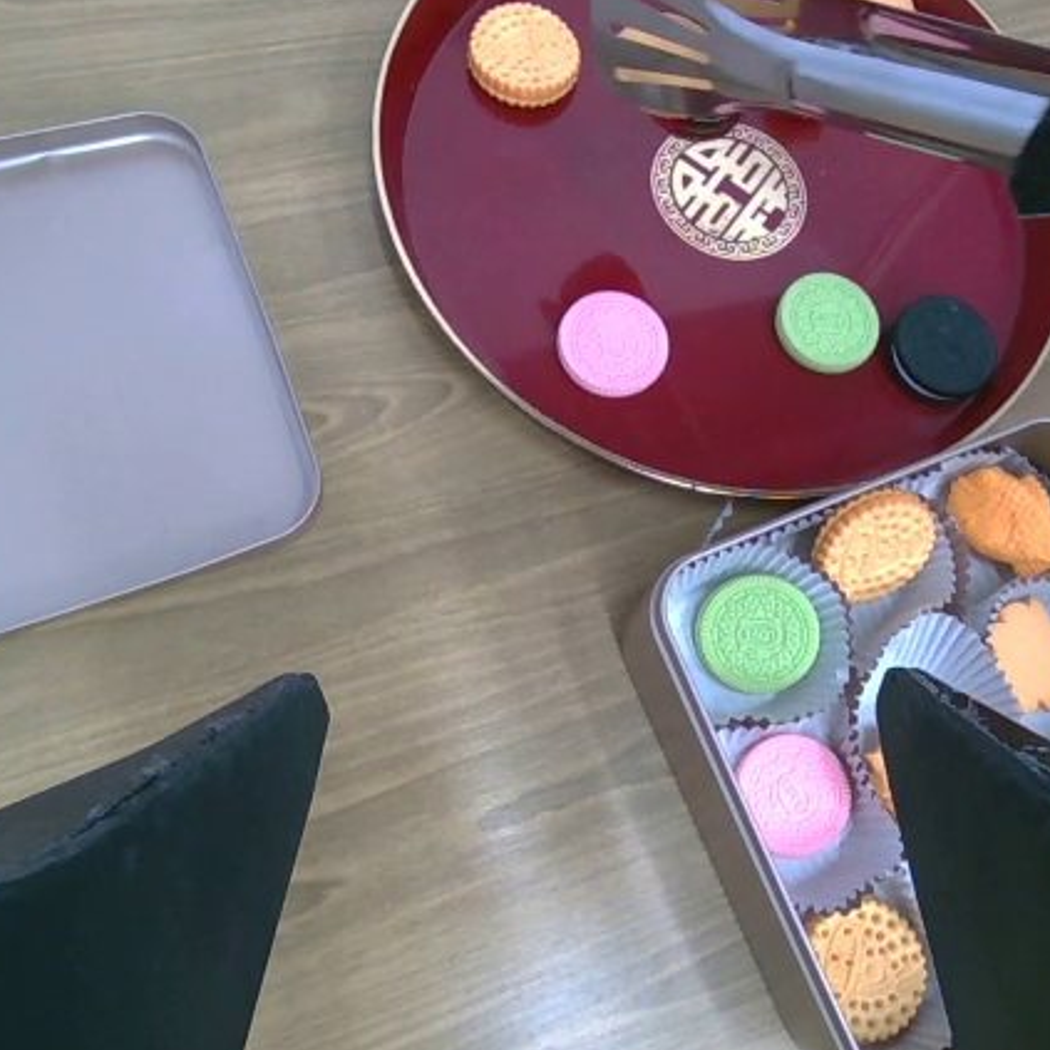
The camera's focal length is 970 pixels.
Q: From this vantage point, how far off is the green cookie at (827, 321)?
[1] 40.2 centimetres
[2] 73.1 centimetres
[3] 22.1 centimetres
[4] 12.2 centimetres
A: 1
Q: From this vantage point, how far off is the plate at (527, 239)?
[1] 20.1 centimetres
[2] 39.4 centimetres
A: 2
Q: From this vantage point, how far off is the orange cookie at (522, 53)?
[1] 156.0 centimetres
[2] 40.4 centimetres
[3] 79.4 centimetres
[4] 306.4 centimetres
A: 2
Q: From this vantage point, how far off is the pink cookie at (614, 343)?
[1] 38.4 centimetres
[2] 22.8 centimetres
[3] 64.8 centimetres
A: 1
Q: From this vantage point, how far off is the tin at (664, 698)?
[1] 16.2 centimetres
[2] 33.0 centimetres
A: 2
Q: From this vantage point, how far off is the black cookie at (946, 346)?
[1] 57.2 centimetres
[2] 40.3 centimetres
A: 2
